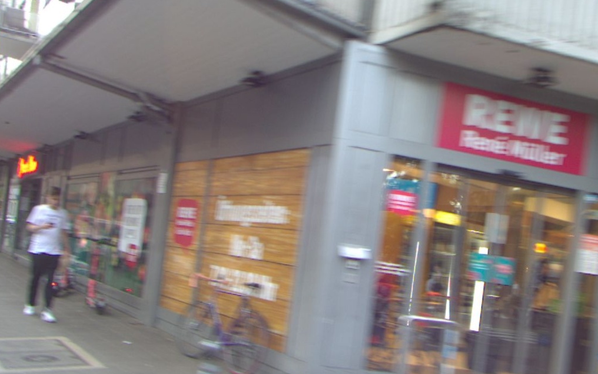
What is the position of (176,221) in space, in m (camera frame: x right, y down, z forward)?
(-1.83, 0.52, 8.98)

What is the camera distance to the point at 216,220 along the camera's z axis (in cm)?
787

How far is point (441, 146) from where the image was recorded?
5.98 metres

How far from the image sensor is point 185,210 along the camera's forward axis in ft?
28.7

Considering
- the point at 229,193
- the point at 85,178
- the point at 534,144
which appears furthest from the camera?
the point at 85,178

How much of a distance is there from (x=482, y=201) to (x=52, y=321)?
7.32 meters

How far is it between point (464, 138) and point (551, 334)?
313 centimetres

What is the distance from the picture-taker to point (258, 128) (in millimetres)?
7256

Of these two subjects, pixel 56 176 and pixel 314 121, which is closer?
pixel 314 121

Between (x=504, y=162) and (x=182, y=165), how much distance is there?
4.92 m

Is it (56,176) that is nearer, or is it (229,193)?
(229,193)

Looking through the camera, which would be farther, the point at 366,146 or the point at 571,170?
the point at 571,170

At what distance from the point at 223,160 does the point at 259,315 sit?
7.89 feet

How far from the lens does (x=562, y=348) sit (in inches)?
239

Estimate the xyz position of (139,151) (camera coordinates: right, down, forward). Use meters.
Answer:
(-2.78, -0.56, 10.74)

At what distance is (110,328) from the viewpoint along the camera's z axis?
27.7 ft

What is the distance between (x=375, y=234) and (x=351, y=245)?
0.27 m

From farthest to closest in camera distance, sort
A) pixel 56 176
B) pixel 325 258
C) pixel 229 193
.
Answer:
pixel 56 176
pixel 229 193
pixel 325 258

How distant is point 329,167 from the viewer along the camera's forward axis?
5888mm

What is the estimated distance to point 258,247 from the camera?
685cm

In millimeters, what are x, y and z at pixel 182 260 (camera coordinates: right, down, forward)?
(-1684, 1034, 8594)

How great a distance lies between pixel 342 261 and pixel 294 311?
76 cm

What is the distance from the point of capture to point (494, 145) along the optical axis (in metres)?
6.12
